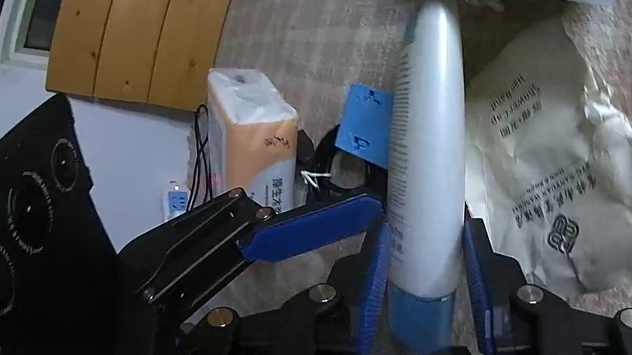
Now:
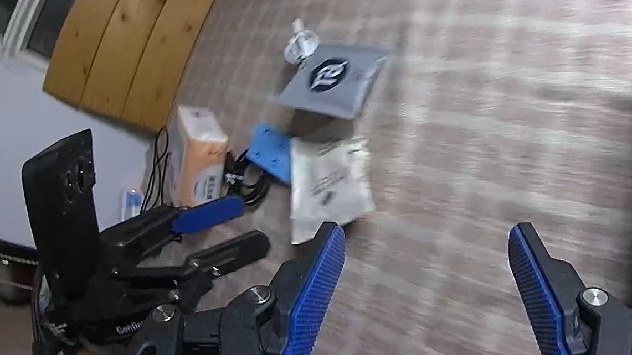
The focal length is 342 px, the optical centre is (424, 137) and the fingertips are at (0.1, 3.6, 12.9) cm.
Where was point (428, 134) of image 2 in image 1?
out of view
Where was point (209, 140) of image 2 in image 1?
[263, 121]
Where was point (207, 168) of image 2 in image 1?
[266, 168]
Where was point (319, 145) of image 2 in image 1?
[489, 109]
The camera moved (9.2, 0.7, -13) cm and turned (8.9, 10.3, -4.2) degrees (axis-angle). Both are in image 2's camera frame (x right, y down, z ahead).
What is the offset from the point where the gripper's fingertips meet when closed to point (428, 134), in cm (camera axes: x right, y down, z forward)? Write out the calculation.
Match in image 1: out of view, so can't triangulate
Estimated depth ~ 23.5 cm
Right of the camera = (x - centre x) * depth / focal length = (428 - 424) * 23.5 / 342 = 0.3 cm
Down from the camera = (y - centre y) * depth / focal length = (134 - 137) * 23.5 / 342 = -0.2 cm
From the fingertips = (right, down, depth) - fingertips = (0.3, -0.2, 23.5) - (0.1, 3.6, 12.9) = (0.2, -3.8, 10.6) cm
Between the fingers? no
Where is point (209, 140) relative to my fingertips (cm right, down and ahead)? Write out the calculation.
Match in image 1: (263, 121)
Lens distortion: too large to triangulate
Estimated depth ~ 28.1 cm
Right of the camera ~ -20.7 cm
Down from the camera ~ 0.3 cm
From the fingertips = (right, down, depth) - fingertips = (-20.7, 0.3, 28.1) - (0.1, 3.6, 12.9) = (-20.8, -3.3, 15.2) cm
Between the fingers? no
